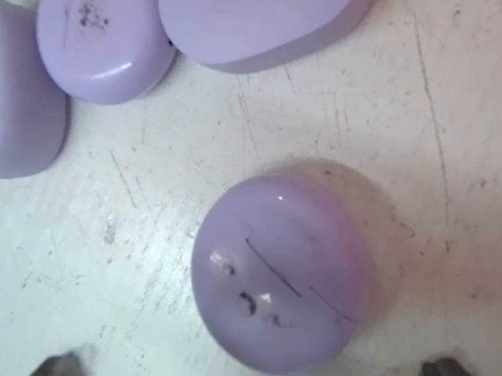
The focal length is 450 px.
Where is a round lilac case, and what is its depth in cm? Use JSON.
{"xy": [283, 268], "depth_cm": 11.3}
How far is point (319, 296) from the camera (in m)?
0.111
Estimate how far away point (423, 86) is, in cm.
12.5
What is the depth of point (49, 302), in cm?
16.4
